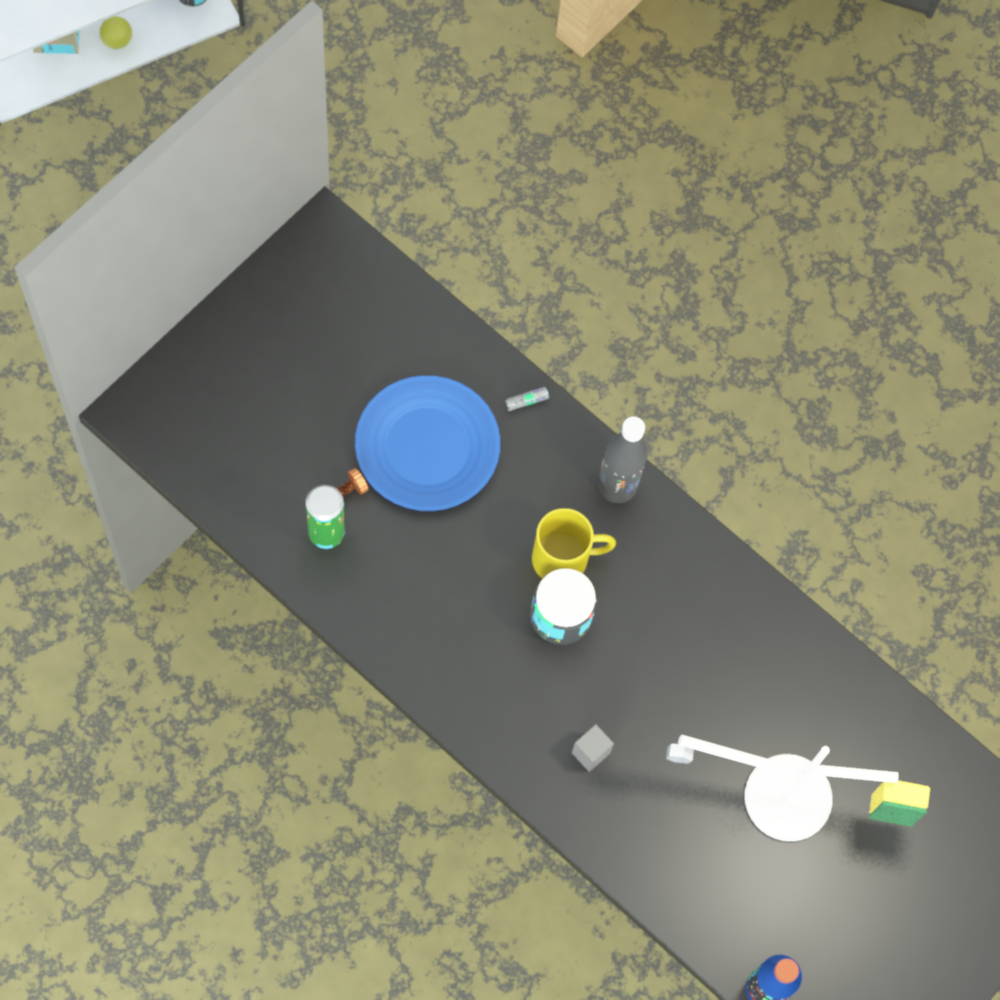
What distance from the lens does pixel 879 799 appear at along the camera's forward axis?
3.066 metres

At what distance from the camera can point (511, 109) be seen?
14.990 ft

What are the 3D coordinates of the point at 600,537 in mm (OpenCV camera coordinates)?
(145, 54, 3262)

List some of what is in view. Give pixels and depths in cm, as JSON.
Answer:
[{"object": "bottle", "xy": [623, 462], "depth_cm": 323.7}, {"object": "battery", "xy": [526, 399], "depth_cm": 341.0}]

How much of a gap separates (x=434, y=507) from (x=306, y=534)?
19.3 centimetres

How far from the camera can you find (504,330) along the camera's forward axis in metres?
4.400

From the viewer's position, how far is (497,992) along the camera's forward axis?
396.4 centimetres

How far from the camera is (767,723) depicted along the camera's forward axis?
327.4cm

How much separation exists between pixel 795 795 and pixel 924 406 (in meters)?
1.373

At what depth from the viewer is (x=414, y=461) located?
3.381m

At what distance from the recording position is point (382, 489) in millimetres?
3349

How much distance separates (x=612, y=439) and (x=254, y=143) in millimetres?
662

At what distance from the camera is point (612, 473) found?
3279 millimetres

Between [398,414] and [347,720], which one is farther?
[347,720]

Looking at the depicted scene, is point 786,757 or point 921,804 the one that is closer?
point 921,804

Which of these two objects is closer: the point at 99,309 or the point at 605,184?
the point at 99,309

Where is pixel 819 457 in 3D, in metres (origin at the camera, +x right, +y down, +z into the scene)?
(0.614, -0.082, 4.343)

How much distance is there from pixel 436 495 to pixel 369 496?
0.100 metres
